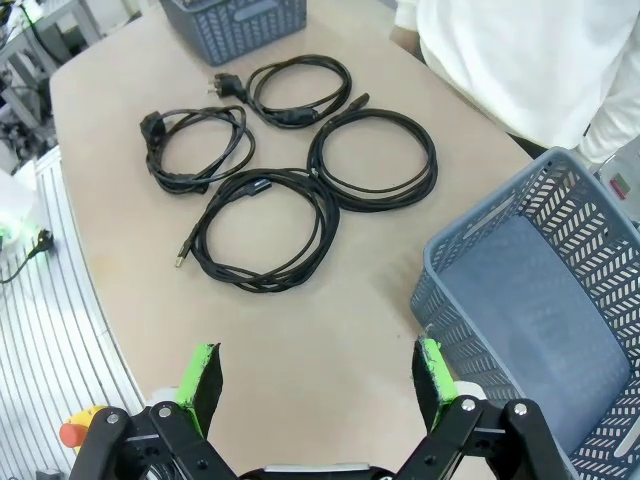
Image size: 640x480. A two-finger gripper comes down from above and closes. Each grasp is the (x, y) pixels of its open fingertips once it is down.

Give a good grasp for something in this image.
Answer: [[243, 76], [274, 91]]

